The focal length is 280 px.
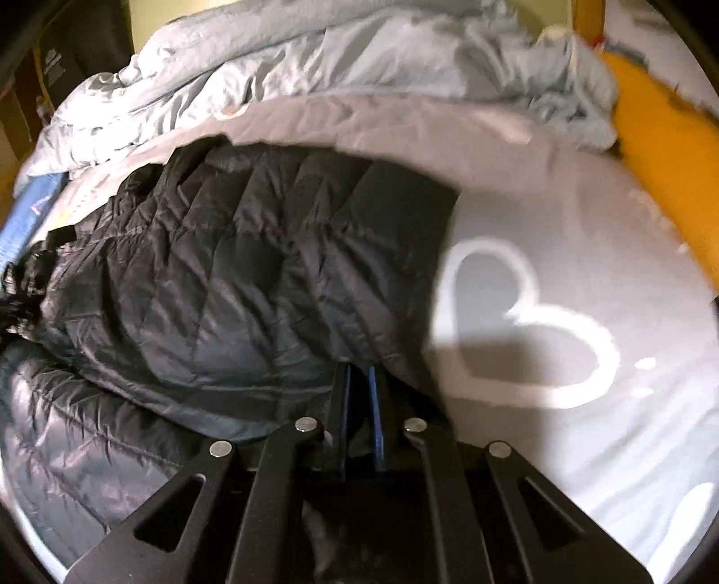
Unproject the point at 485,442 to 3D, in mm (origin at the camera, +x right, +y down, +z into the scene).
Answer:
(61, 69, 111)

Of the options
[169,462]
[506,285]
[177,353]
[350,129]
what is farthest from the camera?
[350,129]

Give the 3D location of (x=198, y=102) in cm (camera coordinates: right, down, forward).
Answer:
(-30.2, -37.4, 35.7)

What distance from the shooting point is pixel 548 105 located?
34.9 cm

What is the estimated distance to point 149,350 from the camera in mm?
127

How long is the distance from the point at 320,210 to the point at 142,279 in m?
0.134

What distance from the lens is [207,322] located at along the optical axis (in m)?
0.129

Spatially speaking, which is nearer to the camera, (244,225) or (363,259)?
(363,259)

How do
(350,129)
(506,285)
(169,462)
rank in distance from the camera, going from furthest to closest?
(350,129)
(506,285)
(169,462)

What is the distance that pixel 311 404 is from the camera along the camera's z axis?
11.7 cm

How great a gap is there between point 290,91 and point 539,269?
446mm

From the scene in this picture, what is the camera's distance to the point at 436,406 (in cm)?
11.3

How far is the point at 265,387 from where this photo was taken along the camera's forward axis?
12.0cm

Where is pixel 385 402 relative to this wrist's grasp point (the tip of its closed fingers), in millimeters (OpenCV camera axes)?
(8, -2, -42)

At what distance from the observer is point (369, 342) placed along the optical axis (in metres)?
0.119

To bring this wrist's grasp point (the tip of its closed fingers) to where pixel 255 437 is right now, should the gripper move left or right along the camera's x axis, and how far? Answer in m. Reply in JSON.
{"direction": "left", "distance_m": 0.048}

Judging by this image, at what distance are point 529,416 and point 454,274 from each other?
0.096m

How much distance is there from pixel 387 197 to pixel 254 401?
0.125 m

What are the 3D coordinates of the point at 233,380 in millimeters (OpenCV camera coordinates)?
(-61, 39, 121)

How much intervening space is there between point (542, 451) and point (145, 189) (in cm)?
41.7

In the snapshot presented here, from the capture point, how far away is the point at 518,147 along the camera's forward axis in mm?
265

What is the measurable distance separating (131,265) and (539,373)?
0.923 feet

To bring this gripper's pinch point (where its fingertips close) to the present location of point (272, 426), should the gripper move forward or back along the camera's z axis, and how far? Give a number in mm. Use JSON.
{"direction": "back", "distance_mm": 20}

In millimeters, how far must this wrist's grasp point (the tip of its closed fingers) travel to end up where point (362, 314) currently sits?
31

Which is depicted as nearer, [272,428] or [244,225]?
[272,428]

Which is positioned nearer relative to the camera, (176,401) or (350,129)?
(176,401)

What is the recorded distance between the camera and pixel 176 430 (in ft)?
0.353
